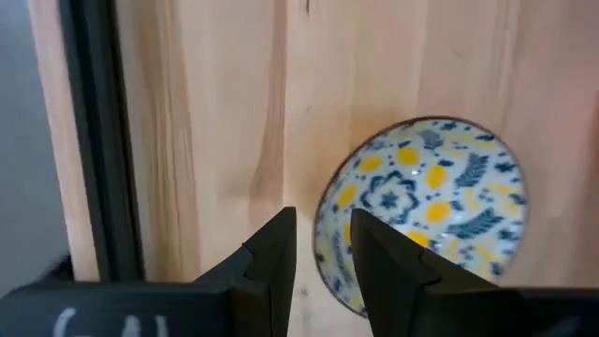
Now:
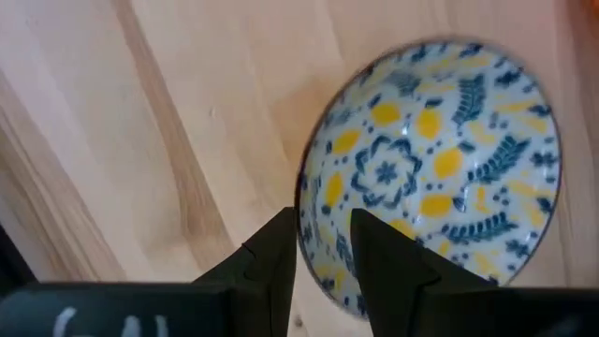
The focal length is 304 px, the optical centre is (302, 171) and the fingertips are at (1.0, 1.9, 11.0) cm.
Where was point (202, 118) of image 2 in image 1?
[301, 110]
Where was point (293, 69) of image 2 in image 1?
[379, 99]
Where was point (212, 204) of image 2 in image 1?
[281, 177]
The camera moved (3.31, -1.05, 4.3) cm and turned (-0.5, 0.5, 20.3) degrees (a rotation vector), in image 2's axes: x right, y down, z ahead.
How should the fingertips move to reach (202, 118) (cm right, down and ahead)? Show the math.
In image 1: (301, 110)
Lens distortion: small
With the camera's turn undone = (301, 110) rotated by (0.5, -0.5, -20.3) degrees = (277, 112)
Disparity in x = 277 − 202 = 75 px
Pixels from centre = 277 − 302 = -25 px
Depth = (focal length × move right − pixels from centre × move ahead) / disparity = (304 × 3.31 − (-25) × 4.3) / 75 = (1006.24 − (-107.5)) / 75 = 1113.74 / 75 = 14.8 cm
Right of the camera = (x − centre x) × depth / focal length = (202 − 302) × 14.8 / 304 = -4.9 cm
Down from the camera = (y − centre y) × depth / focal length = (118 − 171) × 14.8 / 304 = -2.6 cm
From the fingertips = (right, down, depth) − fingertips = (-4.9, -2.6, 14.8) − (1.0, 1.9, 11.0) = (-5.9, -4.5, 3.8) cm
Would closing now pinch that exact spot? no
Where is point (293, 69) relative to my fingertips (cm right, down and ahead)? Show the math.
In image 1: (379, 99)
Lens distortion: small
With the camera's turn undone = (379, 99) rotated by (0.5, -0.5, -20.3) degrees = (346, 75)
Disparity in x = 346 − 293 = 53 px
Pixels from centre = 346 − 302 = 44 px
Depth = (focal length × move right − pixels from centre × move ahead) / disparity = (304 × 3.31 − 44 × 4.3) / 53 = (1006.24 − 189.2) / 53 = 817.04 / 53 = 15.4 cm
Right of the camera = (x − centre x) × depth / focal length = (293 − 302) × 15.4 / 304 = -0.5 cm
Down from the camera = (y − centre y) × depth / focal length = (69 − 171) × 15.4 / 304 = -5.2 cm
From the fingertips = (right, down, depth) − fingertips = (-0.5, -5.2, 15.4) − (1.0, 1.9, 11.0) = (-1.5, -7.1, 4.4) cm
Would closing now pinch that exact spot? no
